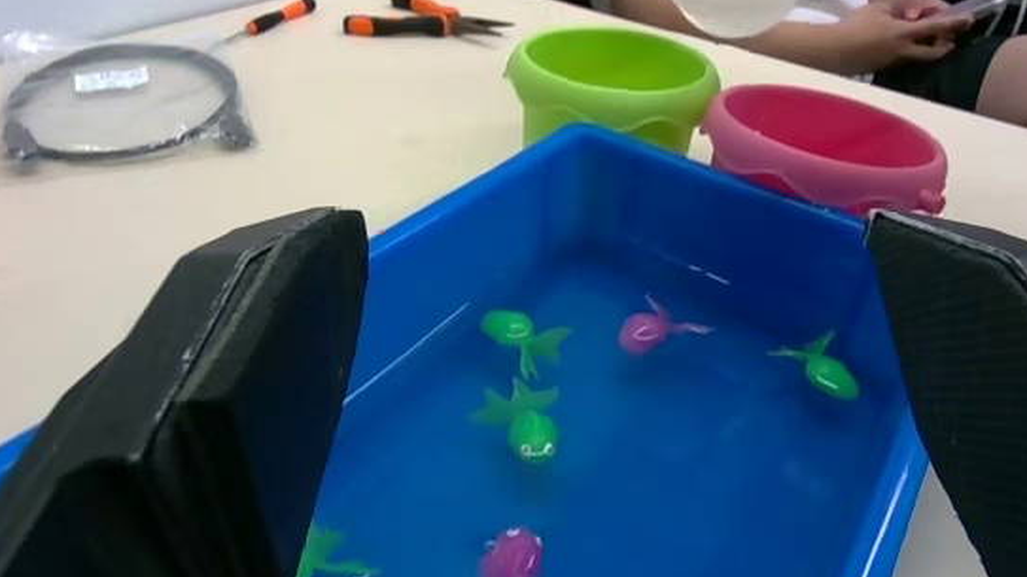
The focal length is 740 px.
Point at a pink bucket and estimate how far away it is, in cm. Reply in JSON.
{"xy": [829, 137], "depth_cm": 38.8}
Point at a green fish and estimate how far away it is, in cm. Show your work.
Location: (511, 330)
Opposite edges: (484, 333), (556, 356)
Size in the image = √((556 − 484)² + (356 − 333)²) = 76 px
Physical size ≈ 3.2 cm
Depth = focal length × physical size ÷ size in the image = 740 × 3.2 ÷ 76 = 31.2 cm
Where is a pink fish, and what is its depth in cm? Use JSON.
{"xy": [511, 568], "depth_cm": 22.6}
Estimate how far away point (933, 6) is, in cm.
95.4
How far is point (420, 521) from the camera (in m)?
0.241
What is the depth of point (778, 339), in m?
0.330
